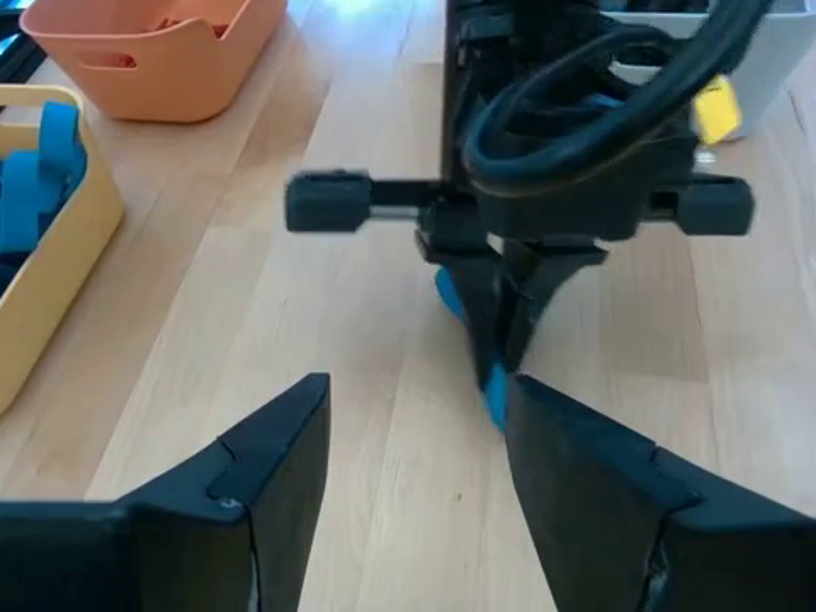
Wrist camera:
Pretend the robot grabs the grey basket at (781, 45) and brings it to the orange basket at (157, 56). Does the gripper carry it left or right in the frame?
left

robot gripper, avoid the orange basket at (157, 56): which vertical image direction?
down

